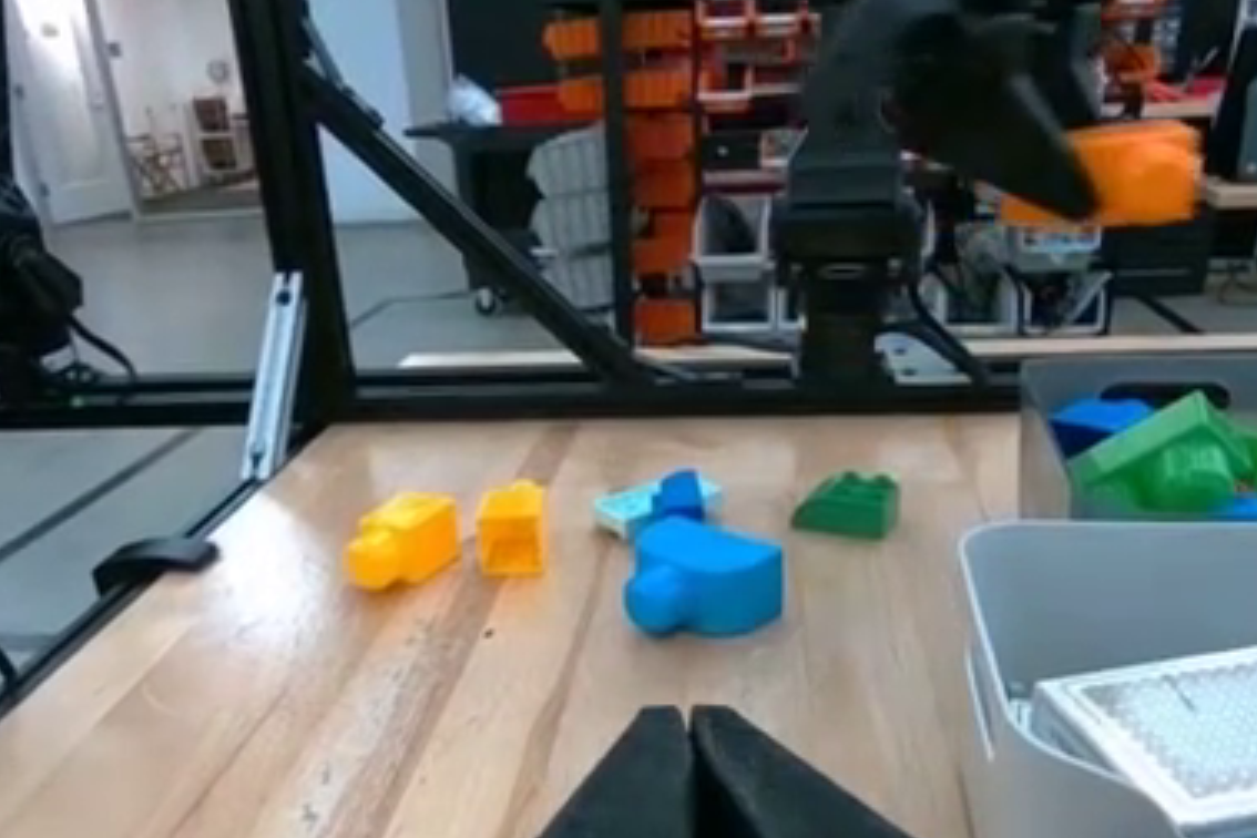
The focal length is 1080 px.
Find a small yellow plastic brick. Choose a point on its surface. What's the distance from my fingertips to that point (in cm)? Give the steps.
Where the fingertips would meet: pixel (679, 747), depth: about 10.9 cm
Small yellow plastic brick: pixel (404, 547), depth: about 52.4 cm
Ahead = object depth - fingertip depth = 52.4 - 10.9 = 41.5 cm
Right of the fingertips: about -9.3 cm
Down from the fingertips: about -2.6 cm
Total distance = sqrt(ahead^2 + right^2 + down^2) = sqrt(41.5^2 + (-9.3)^2 + (-2.6)^2) = 42.6 cm
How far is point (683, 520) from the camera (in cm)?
52.9
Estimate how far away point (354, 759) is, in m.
0.40
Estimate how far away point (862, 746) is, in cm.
38.9
